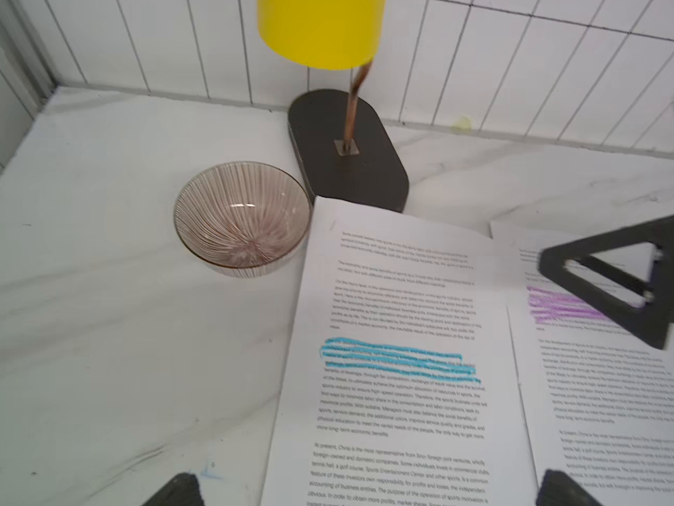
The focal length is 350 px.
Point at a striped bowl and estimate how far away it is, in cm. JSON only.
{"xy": [242, 210], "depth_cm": 34.6}
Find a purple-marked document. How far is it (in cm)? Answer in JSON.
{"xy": [620, 413], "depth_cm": 33.5}
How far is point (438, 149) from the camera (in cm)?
48.1
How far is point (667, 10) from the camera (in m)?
0.418
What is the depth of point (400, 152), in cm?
46.5
